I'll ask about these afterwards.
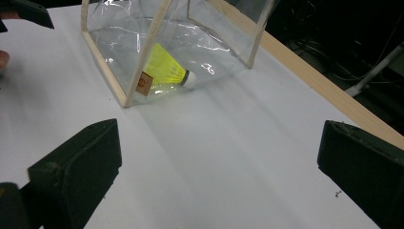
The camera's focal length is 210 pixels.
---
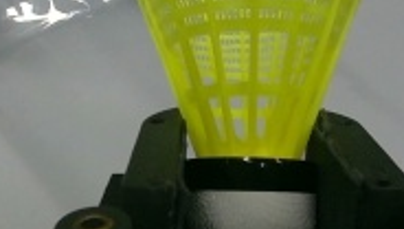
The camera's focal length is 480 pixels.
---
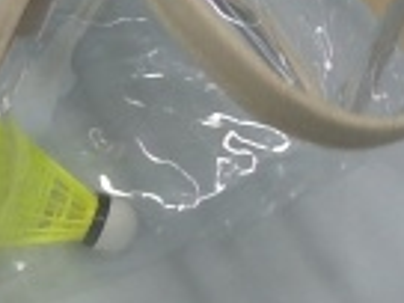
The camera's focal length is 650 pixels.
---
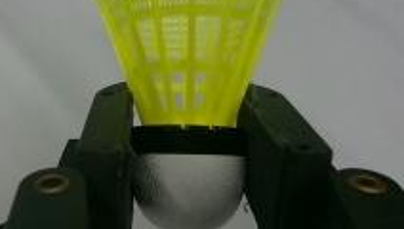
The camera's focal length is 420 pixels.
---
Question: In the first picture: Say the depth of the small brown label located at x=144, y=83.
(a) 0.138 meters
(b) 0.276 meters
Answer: b

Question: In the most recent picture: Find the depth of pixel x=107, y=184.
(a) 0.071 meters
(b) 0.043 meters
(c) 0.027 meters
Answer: a

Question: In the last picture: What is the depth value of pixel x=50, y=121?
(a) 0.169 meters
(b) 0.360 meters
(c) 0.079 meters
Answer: a

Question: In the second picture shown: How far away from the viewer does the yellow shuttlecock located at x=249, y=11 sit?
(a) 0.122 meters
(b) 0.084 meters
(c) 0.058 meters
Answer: b

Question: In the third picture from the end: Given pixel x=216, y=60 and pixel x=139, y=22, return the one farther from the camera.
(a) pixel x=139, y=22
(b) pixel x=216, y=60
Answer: a

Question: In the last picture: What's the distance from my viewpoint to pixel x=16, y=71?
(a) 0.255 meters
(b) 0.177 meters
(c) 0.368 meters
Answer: b

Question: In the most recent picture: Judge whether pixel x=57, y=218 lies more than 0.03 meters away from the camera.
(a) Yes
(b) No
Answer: a

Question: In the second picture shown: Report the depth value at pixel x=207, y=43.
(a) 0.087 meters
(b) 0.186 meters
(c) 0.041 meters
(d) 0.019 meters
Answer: a

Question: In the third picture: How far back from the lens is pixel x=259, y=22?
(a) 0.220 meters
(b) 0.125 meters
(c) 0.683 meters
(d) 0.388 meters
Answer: d

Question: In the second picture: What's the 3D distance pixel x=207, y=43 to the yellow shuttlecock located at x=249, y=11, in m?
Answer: 0.009 meters

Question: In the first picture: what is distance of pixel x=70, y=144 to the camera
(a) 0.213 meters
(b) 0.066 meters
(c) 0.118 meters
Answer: b

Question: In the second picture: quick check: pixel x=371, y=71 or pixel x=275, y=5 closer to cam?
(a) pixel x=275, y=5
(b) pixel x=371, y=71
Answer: a

